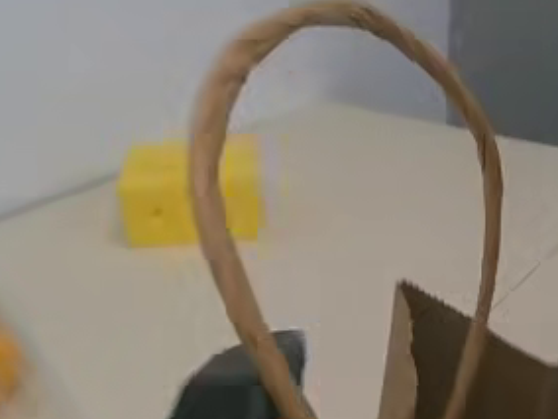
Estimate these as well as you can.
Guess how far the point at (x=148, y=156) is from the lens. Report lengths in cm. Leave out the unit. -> 60.7
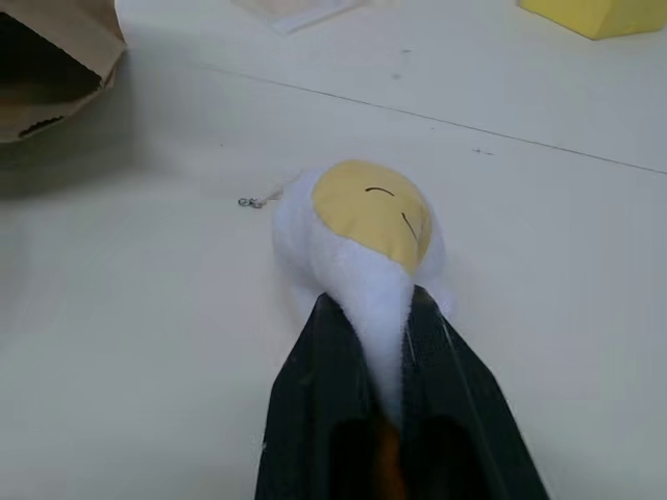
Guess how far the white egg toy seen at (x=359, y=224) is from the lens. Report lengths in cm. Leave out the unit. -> 8.2
